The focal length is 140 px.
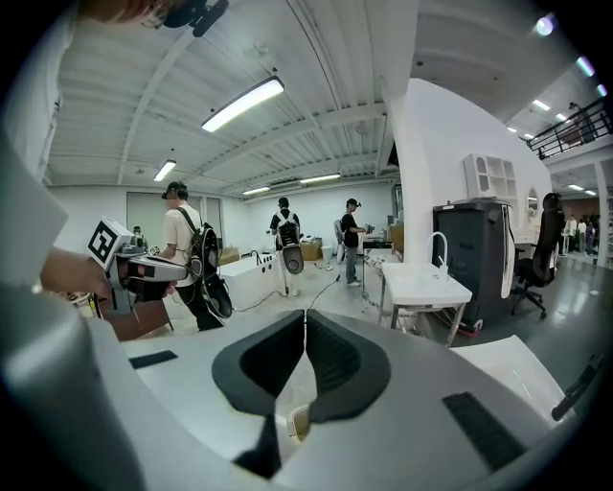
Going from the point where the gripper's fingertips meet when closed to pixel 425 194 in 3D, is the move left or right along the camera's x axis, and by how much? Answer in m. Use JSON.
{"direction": "right", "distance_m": 1.144}

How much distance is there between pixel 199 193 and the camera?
437.6cm

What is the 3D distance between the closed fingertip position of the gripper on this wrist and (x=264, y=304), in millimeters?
2369

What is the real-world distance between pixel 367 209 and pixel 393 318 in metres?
4.405

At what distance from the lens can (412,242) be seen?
1.218m

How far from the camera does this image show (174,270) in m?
0.201

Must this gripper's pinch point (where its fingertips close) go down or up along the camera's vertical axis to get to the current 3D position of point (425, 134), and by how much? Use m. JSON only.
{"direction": "up", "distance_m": 1.189}

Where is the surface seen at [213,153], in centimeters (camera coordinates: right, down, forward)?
(-198.6, -186.5, 254.4)

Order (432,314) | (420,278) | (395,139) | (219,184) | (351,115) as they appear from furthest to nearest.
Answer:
(219,184), (351,115), (395,139), (432,314), (420,278)

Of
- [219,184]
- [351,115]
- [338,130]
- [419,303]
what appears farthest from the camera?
[219,184]

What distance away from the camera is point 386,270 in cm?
110.1

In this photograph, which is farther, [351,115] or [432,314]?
[351,115]

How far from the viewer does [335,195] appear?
15.806ft

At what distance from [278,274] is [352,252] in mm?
1544

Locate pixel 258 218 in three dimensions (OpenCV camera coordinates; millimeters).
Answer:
(-1824, -870, 5397)

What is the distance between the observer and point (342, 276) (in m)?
3.252

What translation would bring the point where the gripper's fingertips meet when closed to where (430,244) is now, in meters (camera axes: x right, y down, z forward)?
(1.202, -0.022, 1.038)

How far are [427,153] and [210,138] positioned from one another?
10.646ft

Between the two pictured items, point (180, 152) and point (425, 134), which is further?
point (180, 152)

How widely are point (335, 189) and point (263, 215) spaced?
2767 mm

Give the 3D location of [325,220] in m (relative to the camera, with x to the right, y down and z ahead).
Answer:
(0.685, -0.732, 5.065)

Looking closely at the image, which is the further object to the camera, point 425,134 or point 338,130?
point 338,130

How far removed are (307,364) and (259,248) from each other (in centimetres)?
492.8

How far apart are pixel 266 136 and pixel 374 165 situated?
3185 mm

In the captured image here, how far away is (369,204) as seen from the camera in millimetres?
4517

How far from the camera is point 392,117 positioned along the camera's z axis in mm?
1177

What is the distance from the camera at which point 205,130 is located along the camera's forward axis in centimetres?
176.5
